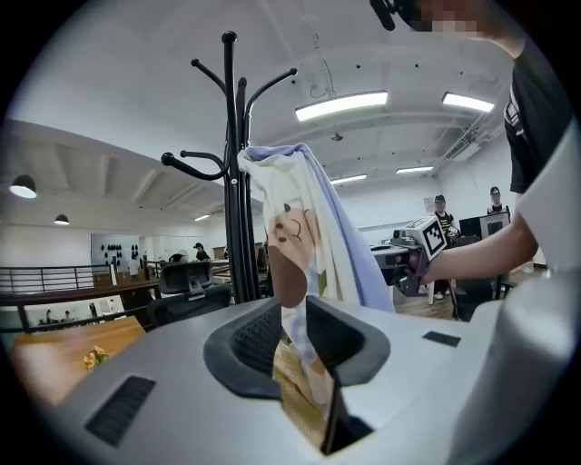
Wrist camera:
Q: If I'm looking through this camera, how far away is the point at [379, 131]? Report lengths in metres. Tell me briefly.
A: Maybe 2.41m.
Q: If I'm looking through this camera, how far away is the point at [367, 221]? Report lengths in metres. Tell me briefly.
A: Maybe 4.56m.
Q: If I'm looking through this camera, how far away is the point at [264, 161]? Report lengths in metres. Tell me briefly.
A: Maybe 0.20m.
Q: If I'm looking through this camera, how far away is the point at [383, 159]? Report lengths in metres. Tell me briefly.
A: Maybe 3.43m.
